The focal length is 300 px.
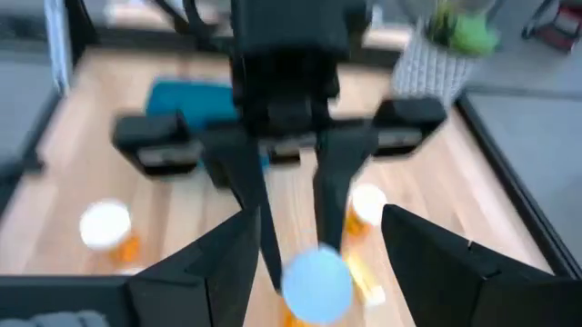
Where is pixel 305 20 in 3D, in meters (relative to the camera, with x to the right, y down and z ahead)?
(0.005, -0.061, 0.123)

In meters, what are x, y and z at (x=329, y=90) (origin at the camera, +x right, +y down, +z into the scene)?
(0.021, -0.043, 0.168)

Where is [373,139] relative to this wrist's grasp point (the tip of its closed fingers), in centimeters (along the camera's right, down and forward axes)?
(3.3, -3.3, 5.0)

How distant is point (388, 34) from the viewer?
71.6 cm

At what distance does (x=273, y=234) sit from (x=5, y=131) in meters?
0.48

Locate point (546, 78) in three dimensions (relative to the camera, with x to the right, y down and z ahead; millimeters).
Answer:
(2090, -716, 2398)

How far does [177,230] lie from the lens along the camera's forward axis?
371 millimetres

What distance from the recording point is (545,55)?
8.630 ft

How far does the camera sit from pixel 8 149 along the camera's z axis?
1.298ft

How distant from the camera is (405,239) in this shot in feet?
0.29

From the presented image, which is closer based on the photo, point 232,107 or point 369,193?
point 369,193

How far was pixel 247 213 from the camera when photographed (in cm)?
9.5

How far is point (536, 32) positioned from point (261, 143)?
3723mm

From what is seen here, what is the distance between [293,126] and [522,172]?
81.49 inches

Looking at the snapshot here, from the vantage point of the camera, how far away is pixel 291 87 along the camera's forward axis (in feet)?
0.54

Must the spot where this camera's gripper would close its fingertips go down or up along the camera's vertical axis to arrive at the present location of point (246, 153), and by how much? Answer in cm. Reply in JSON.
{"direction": "up", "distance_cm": 2.4}

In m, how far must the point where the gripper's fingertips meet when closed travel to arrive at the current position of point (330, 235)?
0.05

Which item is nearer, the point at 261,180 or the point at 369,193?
the point at 261,180

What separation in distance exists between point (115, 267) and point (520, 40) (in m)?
3.59

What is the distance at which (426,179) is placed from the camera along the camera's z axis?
48.3 centimetres

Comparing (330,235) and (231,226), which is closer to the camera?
(231,226)

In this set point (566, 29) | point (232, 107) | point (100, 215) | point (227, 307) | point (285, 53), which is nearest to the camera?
point (227, 307)

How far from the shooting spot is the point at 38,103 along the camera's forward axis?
1.481 feet

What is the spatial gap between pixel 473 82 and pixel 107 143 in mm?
2488

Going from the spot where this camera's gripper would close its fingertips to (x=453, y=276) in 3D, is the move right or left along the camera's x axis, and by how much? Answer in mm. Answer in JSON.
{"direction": "right", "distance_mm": 26}

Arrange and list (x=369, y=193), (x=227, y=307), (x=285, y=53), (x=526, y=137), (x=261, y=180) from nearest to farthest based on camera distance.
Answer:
1. (x=227, y=307)
2. (x=285, y=53)
3. (x=261, y=180)
4. (x=369, y=193)
5. (x=526, y=137)

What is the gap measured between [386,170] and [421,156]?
0.261 feet
